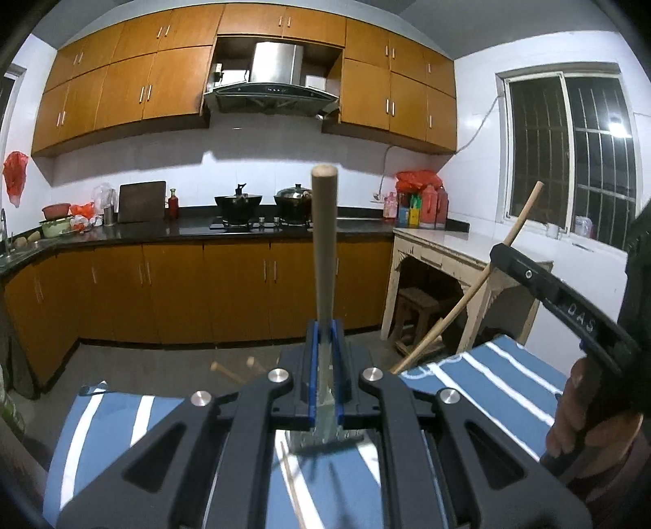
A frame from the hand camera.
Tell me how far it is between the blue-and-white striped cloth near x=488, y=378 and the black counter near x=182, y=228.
approx 1.62 m
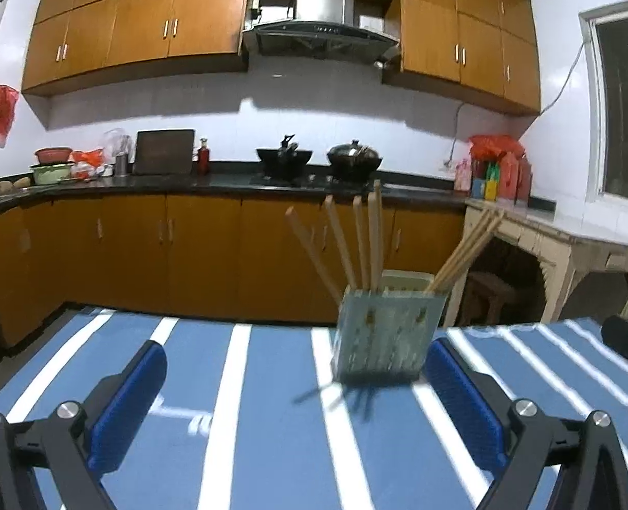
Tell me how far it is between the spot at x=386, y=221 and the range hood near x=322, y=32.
approx 1.07 m
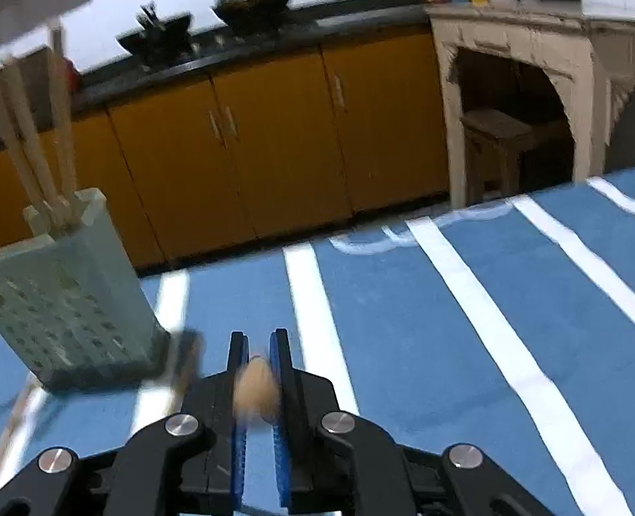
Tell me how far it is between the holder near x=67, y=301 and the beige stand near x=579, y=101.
approx 0.88 m
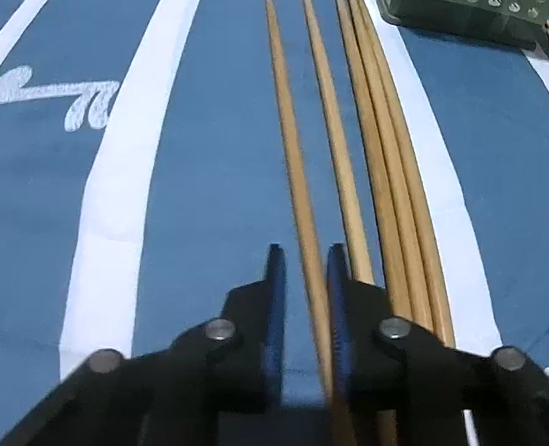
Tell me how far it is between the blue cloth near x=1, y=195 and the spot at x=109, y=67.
approx 0.09 m
